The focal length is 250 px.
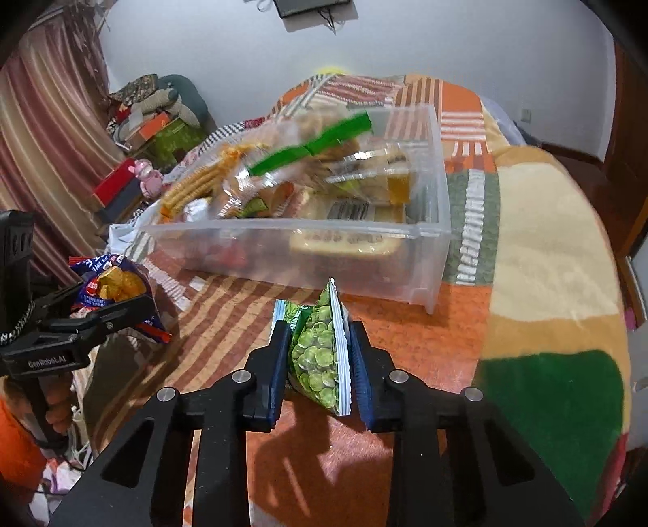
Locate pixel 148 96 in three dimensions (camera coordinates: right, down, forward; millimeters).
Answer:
(-1194, -1220, 1144)

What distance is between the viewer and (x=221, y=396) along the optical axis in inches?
2.60

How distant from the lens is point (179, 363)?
0.540 ft

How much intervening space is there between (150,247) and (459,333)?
0.410 meters

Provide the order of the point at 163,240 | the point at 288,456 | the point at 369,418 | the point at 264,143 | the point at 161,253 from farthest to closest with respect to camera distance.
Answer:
the point at 161,253 > the point at 264,143 > the point at 163,240 > the point at 288,456 > the point at 369,418

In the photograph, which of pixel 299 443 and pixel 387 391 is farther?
pixel 299 443

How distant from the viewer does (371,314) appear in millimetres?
156

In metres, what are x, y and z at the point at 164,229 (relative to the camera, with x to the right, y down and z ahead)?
(-0.124, -0.033, 0.176)

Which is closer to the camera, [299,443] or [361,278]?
[299,443]

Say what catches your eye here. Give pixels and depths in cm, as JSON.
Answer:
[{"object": "blue bag", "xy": [113, 283], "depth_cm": 13.6}, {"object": "bin", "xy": [324, 247], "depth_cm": 13.3}, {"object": "green pea snack bag", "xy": [319, 357], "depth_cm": 10.1}]

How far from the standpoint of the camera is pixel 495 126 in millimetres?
364

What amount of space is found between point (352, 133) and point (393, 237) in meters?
0.059

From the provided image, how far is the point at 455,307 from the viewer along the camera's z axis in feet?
0.466

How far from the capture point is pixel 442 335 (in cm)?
13.2

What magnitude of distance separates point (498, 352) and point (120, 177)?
1336mm

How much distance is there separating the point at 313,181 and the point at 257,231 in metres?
0.047

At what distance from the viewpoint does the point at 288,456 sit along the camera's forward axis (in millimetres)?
107

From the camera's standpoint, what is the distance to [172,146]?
1.254 m
